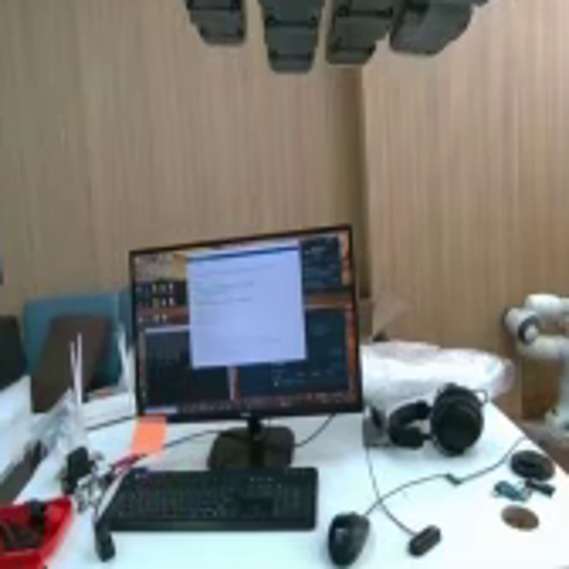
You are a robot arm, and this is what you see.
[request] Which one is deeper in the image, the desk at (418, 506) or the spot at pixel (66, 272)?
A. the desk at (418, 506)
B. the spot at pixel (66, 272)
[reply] B
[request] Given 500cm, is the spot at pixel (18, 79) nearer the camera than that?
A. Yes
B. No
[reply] A
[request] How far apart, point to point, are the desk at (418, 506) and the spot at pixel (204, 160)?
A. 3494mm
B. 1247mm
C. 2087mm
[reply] C
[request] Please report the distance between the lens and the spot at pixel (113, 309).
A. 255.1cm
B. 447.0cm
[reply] A
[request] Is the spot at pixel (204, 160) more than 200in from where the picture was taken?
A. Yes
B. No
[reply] B
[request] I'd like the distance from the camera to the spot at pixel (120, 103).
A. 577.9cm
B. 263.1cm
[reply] B
